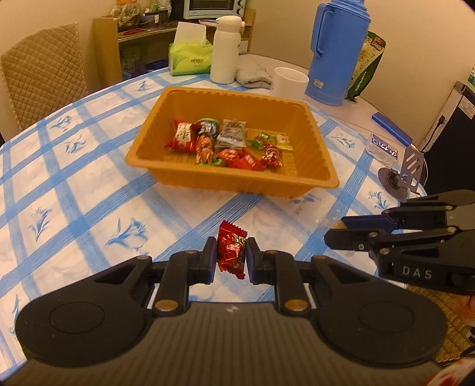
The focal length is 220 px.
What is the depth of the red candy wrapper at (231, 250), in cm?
15.7
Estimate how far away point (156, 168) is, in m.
0.246
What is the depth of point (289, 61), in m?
1.159
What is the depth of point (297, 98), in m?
0.467
